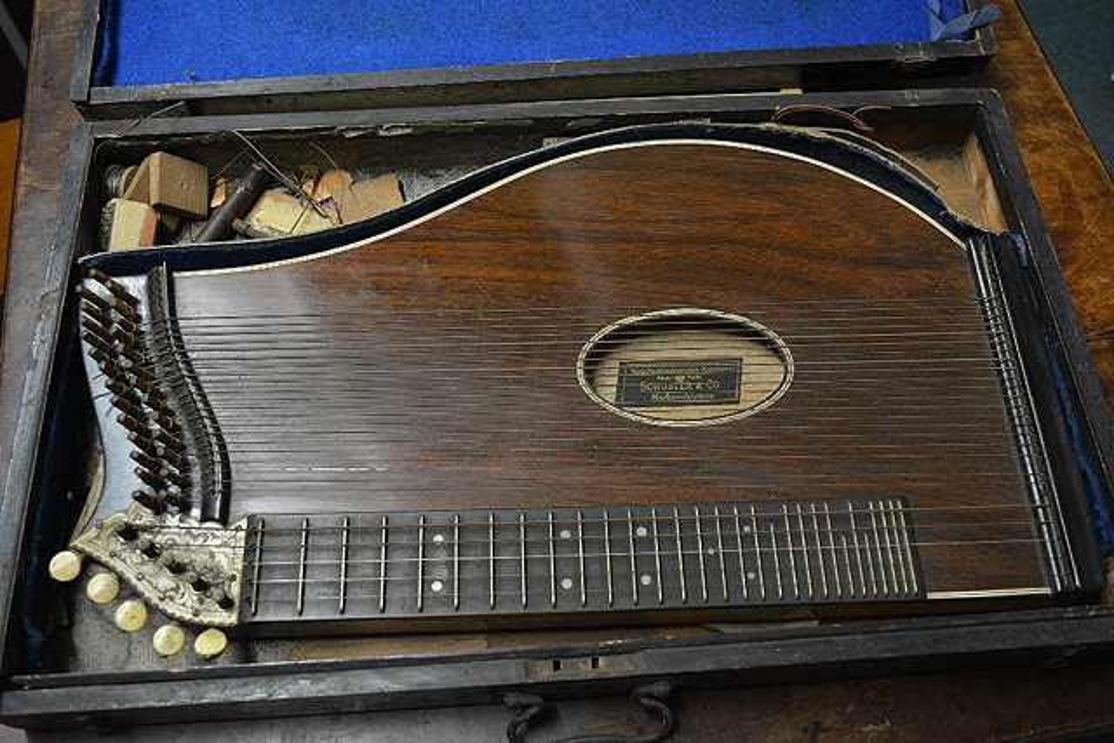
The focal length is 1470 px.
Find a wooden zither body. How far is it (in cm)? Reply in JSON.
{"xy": [582, 406], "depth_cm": 77.3}
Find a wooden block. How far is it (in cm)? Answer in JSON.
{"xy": [286, 214], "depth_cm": 89.0}
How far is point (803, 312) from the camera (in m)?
0.802
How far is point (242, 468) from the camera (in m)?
0.751
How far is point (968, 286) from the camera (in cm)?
81.4
